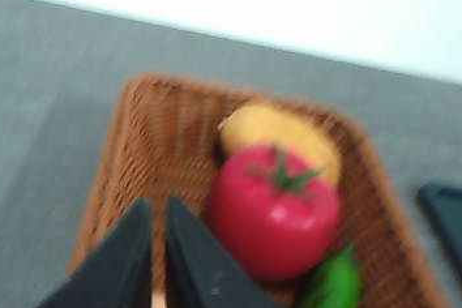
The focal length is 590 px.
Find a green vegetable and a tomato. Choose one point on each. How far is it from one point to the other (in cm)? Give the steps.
Green vegetable: pixel (330, 296), depth ≈ 33.7 cm
Tomato: pixel (273, 210), depth ≈ 35.2 cm
Gap in the image plane ≈ 5.4 cm
Depth gap = 35.2 − 33.7 = 1.5 cm
Total distance = √(gap in the image plane² + depth gap²) = √(5.4² + 1.5²) = 5.6 cm
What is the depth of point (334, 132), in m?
0.49
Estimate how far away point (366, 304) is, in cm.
35.5
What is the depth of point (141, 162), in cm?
43.8
